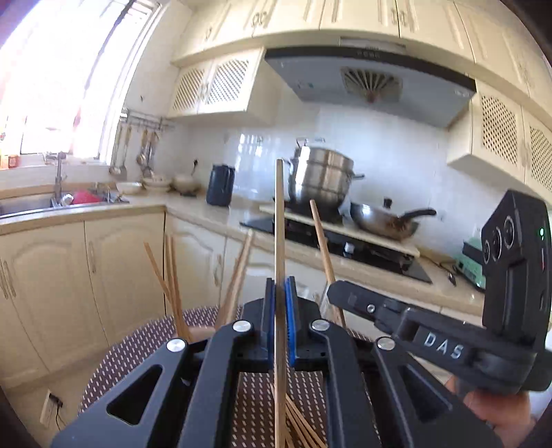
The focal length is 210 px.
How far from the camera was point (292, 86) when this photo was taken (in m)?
0.955

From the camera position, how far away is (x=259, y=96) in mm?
1007

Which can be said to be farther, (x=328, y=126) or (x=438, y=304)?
(x=328, y=126)

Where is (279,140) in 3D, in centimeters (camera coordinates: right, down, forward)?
(1.4, -56.6, 125.1)

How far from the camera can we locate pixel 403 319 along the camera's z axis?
80 mm

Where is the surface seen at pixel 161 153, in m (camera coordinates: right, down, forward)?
(-0.859, -0.570, 1.329)

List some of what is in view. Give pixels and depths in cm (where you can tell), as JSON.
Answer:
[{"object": "dark kettle", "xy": [221, 184], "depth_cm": 108.5}, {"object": "wooden chopstick", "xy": [279, 221], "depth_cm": 15.3}, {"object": "steel pot", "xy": [321, 179], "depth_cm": 82.1}, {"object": "sink", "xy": [41, 203]}]

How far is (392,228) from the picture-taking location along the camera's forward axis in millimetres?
676

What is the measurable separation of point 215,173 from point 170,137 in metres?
0.669

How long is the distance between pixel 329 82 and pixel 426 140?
61.4 centimetres

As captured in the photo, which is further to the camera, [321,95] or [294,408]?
[321,95]

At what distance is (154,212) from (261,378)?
865 millimetres

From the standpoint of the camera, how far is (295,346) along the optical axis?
0.069 meters

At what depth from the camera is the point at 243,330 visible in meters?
0.075

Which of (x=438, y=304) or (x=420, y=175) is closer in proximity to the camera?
(x=438, y=304)

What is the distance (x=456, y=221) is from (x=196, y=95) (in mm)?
1750

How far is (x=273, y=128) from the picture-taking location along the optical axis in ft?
4.113

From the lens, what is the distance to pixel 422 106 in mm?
709
